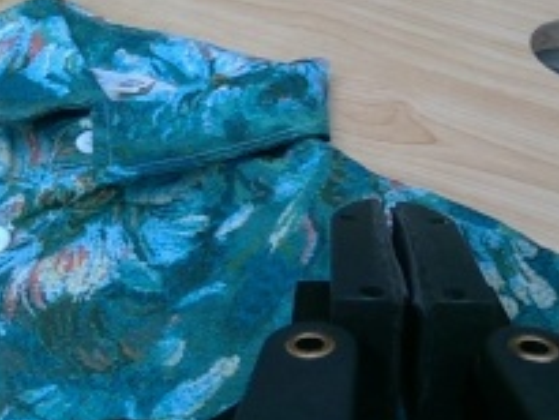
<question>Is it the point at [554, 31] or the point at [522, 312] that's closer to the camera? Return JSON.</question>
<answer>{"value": "point at [522, 312]"}</answer>
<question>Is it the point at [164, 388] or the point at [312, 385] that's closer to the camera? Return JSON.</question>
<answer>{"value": "point at [312, 385]"}</answer>
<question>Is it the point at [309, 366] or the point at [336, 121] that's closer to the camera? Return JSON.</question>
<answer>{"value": "point at [309, 366]"}</answer>
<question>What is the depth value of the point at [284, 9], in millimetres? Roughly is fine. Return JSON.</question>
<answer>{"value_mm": 297}</answer>
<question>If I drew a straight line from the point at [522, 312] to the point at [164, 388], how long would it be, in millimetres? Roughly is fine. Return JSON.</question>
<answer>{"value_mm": 106}</answer>
